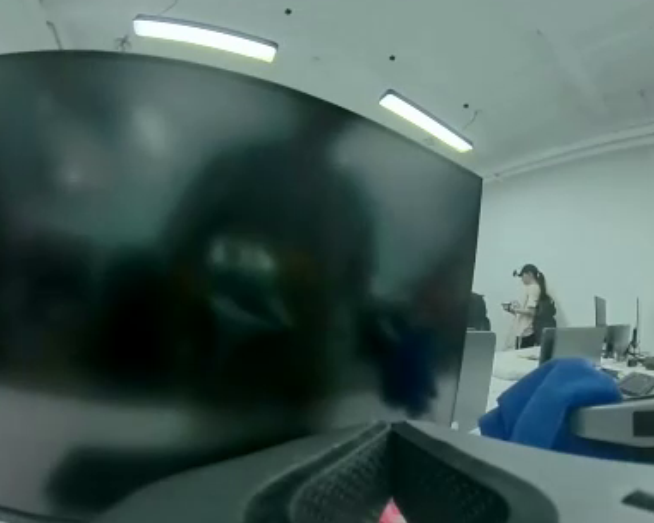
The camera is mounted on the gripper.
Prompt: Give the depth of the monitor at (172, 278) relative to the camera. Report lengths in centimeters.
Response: 15.6 cm.

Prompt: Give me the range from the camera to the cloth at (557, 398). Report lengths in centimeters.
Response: 13.3 cm.

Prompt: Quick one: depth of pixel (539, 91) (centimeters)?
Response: 203.5 cm.

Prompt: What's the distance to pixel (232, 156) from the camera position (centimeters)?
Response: 17.1 cm.

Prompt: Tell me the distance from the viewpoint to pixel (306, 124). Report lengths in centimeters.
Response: 18.8 cm.

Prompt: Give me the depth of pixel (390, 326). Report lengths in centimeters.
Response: 20.6 cm.

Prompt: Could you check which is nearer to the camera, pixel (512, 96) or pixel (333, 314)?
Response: Pixel (333, 314).

